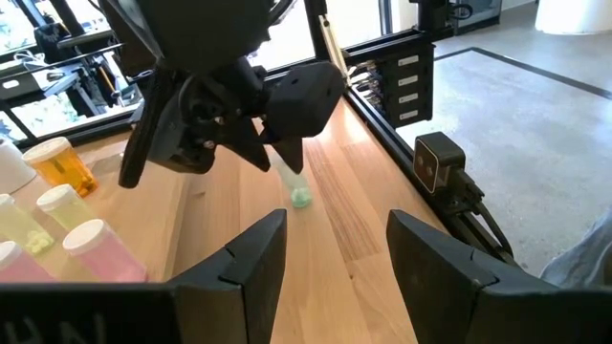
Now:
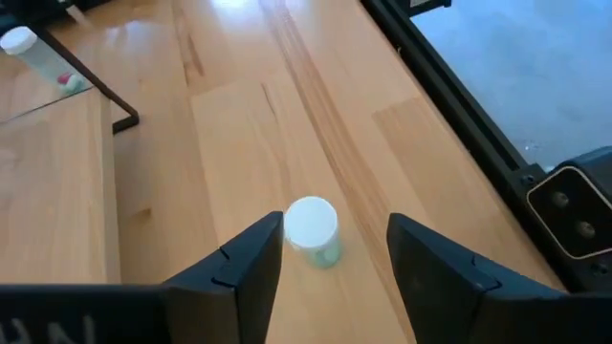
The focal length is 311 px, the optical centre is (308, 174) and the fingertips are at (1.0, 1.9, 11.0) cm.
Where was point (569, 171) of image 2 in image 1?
[418, 142]
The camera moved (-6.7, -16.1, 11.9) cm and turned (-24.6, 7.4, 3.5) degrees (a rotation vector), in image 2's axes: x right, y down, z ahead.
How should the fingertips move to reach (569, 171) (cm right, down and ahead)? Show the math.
Same point in image 1: (418, 142)
Lens distortion: small
Corrected for the turn = (418, 142) rotated by (24.6, -7.4, -3.5) degrees = (380, -11)
Disparity in x = 380 − 569 = -189 px
Pixels from centre = 380 − 308 = 72 px
Depth = (focal length × move right − pixels from centre × move ahead) ÷ disparity = (311 × (-6.7) − 72 × 11.9) ÷ (-189) = (-2083.7 − 856.8) ÷ (-189) = -2940.5 ÷ (-189) = 15.6 cm
Right of the camera ≈ 13.3 cm
Down from the camera ≈ -0.2 cm
Offset = (right, down, depth) − fingertips = (13.3, -0.2, 15.6) − (1.0, 1.9, 11.0) = (12.3, -2.1, 4.6) cm
Between the fingers? no
